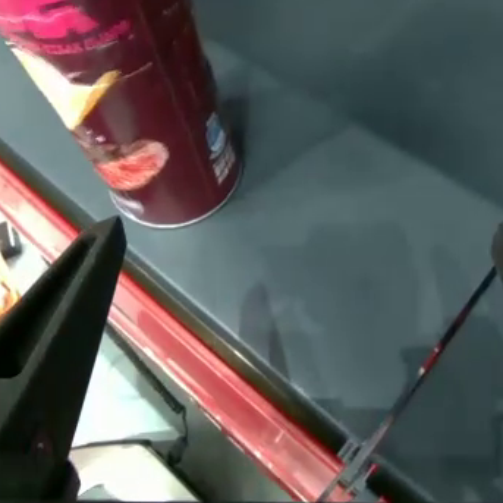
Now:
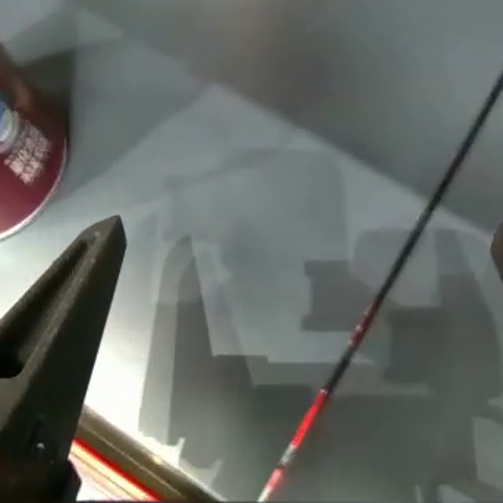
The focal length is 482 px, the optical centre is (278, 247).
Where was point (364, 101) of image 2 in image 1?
[471, 141]
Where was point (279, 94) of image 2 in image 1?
[402, 133]
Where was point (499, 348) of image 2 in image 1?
out of view
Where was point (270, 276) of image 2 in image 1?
[388, 268]
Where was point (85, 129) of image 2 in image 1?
[253, 152]
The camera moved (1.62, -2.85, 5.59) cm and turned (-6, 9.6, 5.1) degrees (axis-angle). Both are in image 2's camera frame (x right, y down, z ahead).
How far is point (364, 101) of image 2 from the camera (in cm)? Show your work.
Same point in image 1: (471, 141)
Lens distortion: small
Corrected for the turn = (471, 141) rotated by (6, -9.6, -5.1) degrees = (375, 80)
Parallax in y = 80 - 101 = -21 px
Pixels from centre = 80 - 247 = -167 px
Depth = (focal length * move down - pixels from centre * move ahead) / parallax = (482 * (-2.85) - (-167) * 5.59) / (-21) = (-1373.7 - (-933.53)) / (-21) = -440.17 / (-21) = 21.0 cm
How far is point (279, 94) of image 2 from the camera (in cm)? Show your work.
Same point in image 1: (402, 133)
Lens distortion: small
Corrected for the turn = (402, 133) rotated by (6, -9.6, -5.1) degrees = (308, 75)
Parallax in x = 308 - 279 = 29 px
Pixels from centre = 308 - 278 = 30 px
Depth = (focal length * move right - pixels from centre * move ahead) / parallax = (482 * 1.62 - 30 * 5.59) / 29 = (780.84 - 167.7) / 29 = 613.14 / 29 = 21.1 cm
